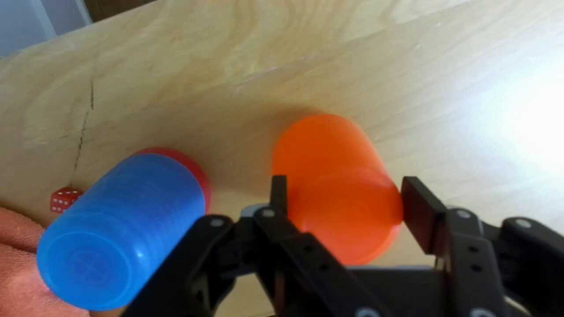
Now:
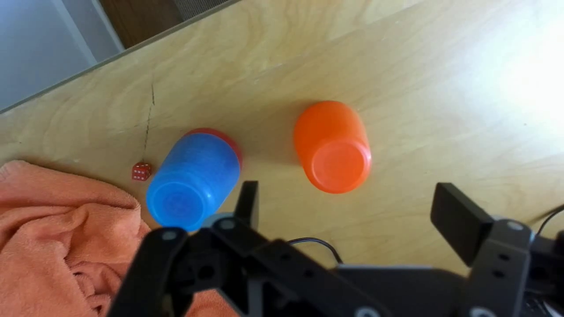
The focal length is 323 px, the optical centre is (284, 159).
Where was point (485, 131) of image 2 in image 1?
[543, 182]
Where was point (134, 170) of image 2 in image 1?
[53, 198]
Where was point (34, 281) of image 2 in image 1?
out of view
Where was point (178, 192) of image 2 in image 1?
[88, 247]
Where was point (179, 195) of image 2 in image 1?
[91, 253]
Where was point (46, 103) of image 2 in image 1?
out of view
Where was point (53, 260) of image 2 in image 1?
out of view
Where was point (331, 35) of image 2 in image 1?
[347, 34]
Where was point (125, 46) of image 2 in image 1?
hidden
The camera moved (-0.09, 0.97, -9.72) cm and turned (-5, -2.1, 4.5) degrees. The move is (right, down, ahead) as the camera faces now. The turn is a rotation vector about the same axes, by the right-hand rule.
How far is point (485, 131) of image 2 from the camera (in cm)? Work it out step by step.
Same point in image 1: (543, 182)
Lens distortion: small
With the camera's turn undone = (543, 182) rotated by (5, 2.1, -4.5) degrees = (563, 133)
Shift in x = 563 - 485 = 78 px
Pixels from centre = 563 - 284 = 279 px
Depth = (focal length * move right - pixels from centre * move ahead) / shift = (323 * (-0.09) - 279 * (-9.72)) / 78 = (-29.07 - (-2711.88)) / 78 = 2682.81 / 78 = 34.4 cm
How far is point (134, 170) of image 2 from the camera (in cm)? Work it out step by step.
Same point in image 1: (53, 198)
Lens distortion: small
With the camera's turn undone = (53, 198) rotated by (5, 2.1, -4.5) degrees = (75, 186)
Shift in x = 75 - 134 = -59 px
Pixels from centre = 75 - 284 = -209 px
Depth = (focal length * move right - pixels from centre * move ahead) / shift = (323 * (-0.09) - (-209) * (-9.72)) / (-59) = (-29.07 - 2031.48) / (-59) = -2060.55 / (-59) = 34.9 cm
